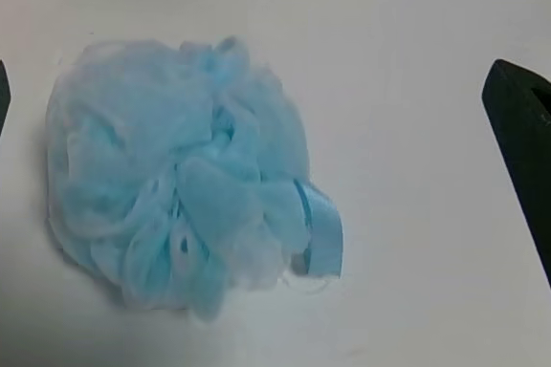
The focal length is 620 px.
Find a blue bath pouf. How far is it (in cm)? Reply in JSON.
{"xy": [180, 169], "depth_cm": 25.8}
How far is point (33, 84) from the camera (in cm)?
40.2
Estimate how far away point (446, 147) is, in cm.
40.8
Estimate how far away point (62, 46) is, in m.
0.424
